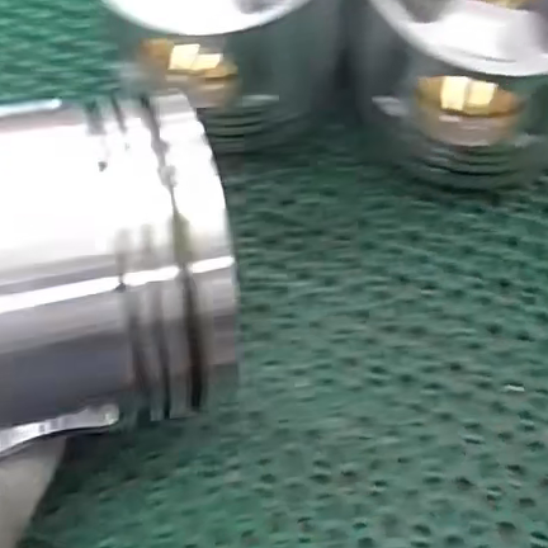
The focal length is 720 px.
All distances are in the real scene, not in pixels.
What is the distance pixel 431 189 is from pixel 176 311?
162 millimetres

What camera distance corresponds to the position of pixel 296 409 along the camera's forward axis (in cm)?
29.3

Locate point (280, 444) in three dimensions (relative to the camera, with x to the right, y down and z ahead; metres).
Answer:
(0.003, 0.066, 0.289)

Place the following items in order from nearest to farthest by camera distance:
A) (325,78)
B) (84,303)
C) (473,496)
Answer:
(84,303), (473,496), (325,78)

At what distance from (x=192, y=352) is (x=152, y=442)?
0.292 ft

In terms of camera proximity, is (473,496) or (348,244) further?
(348,244)

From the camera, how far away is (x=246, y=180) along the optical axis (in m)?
0.332

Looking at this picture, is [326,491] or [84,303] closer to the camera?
[84,303]

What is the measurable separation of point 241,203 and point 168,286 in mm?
130

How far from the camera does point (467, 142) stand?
0.284 m

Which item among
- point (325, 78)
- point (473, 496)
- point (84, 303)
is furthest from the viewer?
point (325, 78)

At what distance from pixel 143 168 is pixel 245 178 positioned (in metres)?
0.128

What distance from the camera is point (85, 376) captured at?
0.225 metres

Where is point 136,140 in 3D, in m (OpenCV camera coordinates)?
(-0.041, -0.040, 0.211)

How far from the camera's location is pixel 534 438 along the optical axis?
28.5cm

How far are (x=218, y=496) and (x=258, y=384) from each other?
44mm

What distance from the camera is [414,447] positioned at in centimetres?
28.5

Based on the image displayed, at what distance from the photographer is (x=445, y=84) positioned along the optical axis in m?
0.287

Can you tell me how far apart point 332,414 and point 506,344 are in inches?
3.06

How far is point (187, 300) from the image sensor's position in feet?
0.678

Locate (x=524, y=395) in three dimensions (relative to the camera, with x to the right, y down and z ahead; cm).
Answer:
(10.1, 4.8, 29.2)

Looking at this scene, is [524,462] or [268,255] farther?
[268,255]

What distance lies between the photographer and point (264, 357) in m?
0.300
